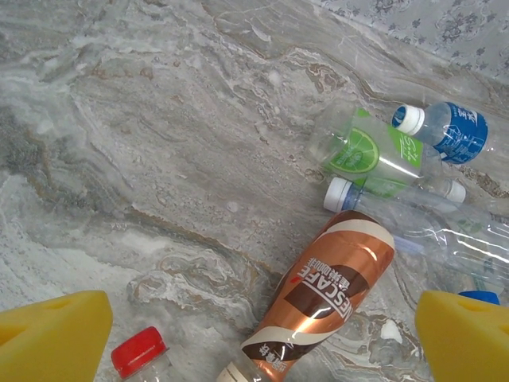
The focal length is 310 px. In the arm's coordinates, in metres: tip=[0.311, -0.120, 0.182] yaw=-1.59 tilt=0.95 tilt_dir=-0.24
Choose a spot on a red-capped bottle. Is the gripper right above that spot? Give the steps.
Red-capped bottle: at (137, 352)
Where the gripper would land: (199, 333)
Error right in the image ~ -0.040 m
Error up in the image ~ -0.013 m
Image right, in the arm's axes = (cos(yaw), sin(yaw)) = (cos(-1.59), sin(-1.59)) = (-0.019, -1.000)
Image up, in the arm's axes = (-sin(yaw), cos(yaw)) = (1.000, -0.019)
Move = error right * image right + error up * image up = -0.040 * (-0.019, -1.000) + (-0.013) * (1.000, -0.019) = (-0.012, 0.040) m
Goal = tip + move = (0.311, -0.120) + (-0.012, 0.040) = (0.299, -0.080) m
Distance to move = sqrt((-0.012)**2 + 0.040**2) = 0.042 m
Lined up (within 0.02 m)? 0.042 >= 0.02, so no
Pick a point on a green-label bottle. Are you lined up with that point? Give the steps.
Green-label bottle: at (374, 152)
Where the gripper would land: (199, 333)
Error right in the image ~ 0.137 m
Error up in the image ~ 0.149 m
Image right, in the arm's axes = (cos(yaw), sin(yaw)) = (cos(-1.59), sin(-1.59)) = (-0.019, -1.000)
Image up, in the arm's axes = (-sin(yaw), cos(yaw)) = (1.000, -0.019)
Move = error right * image right + error up * image up = 0.137 * (-0.019, -1.000) + 0.149 * (1.000, -0.019) = (0.146, -0.140) m
Goal = tip + move = (0.311, -0.120) + (0.146, -0.140) = (0.457, -0.260) m
Distance to move = sqrt(0.146**2 + (-0.140)**2) = 0.202 m
Lined up (within 0.02 m)? 0.202 >= 0.02, so no
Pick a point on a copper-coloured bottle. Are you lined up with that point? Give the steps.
Copper-coloured bottle: at (326, 290)
Where the gripper would land: (199, 333)
Error right in the image ~ 0.078 m
Error up in the image ~ 0.025 m
Image right, in the arm's axes = (cos(yaw), sin(yaw)) = (cos(-1.59), sin(-1.59)) = (-0.019, -1.000)
Image up, in the arm's axes = (-sin(yaw), cos(yaw)) = (1.000, -0.019)
Move = error right * image right + error up * image up = 0.078 * (-0.019, -1.000) + 0.025 * (1.000, -0.019) = (0.024, -0.078) m
Goal = tip + move = (0.311, -0.120) + (0.024, -0.078) = (0.335, -0.198) m
Distance to move = sqrt(0.024**2 + (-0.078)**2) = 0.082 m
Lined up (within 0.02 m)? 0.082 >= 0.02, so no
